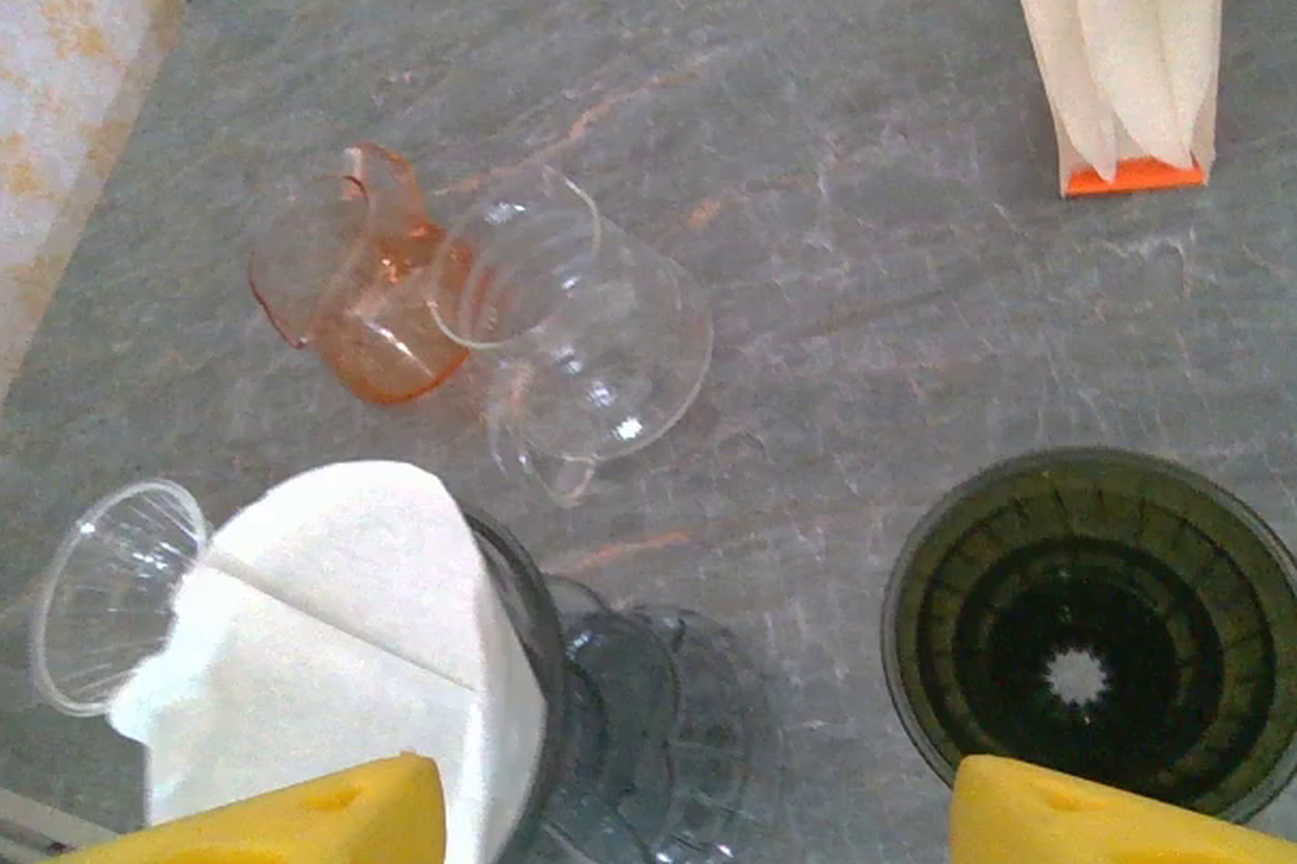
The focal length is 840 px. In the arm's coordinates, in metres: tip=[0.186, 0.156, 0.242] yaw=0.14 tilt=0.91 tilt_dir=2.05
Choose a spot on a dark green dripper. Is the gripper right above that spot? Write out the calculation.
Dark green dripper: pixel (1105, 631)
Where the gripper would land: (960, 812)
Offset right in the picture ≈ 0.055 m
Offset up in the picture ≈ 0.056 m
Picture right, in the arm's axes = (cos(yaw), sin(yaw)) = (cos(0.14), sin(0.14)) = (0.990, 0.140)
Picture up, in the arm's axes = (-sin(yaw), cos(yaw)) = (-0.140, 0.990)
Move = offset right × picture right + offset up × picture up = 0.055 × (0.990, 0.140) + 0.056 × (-0.140, 0.990) = (0.047, 0.063) m
Target = tip + move = (0.186, 0.156) + (0.047, 0.063) = (0.233, 0.219) m
Distance to move = √(0.047² + 0.063²) = 0.079 m
Lined up (within 0.02 m)? 0.079 ≥ 0.02, so no
